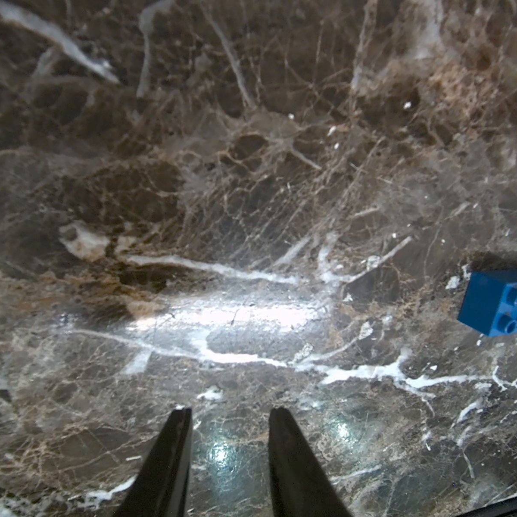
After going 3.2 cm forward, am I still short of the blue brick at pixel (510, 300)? Yes
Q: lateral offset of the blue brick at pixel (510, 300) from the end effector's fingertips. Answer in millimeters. Right by 158 mm
